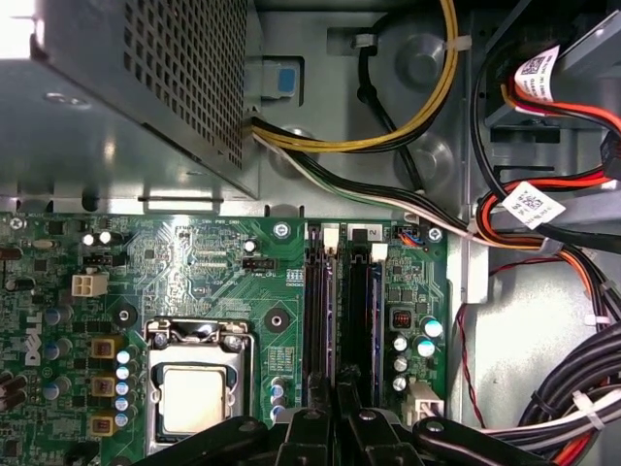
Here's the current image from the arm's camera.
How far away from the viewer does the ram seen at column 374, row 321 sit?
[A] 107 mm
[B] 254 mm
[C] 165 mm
C
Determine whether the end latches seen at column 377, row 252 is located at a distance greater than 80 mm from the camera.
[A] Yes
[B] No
A
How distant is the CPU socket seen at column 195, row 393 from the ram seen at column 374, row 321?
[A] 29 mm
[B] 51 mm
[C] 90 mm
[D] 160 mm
C
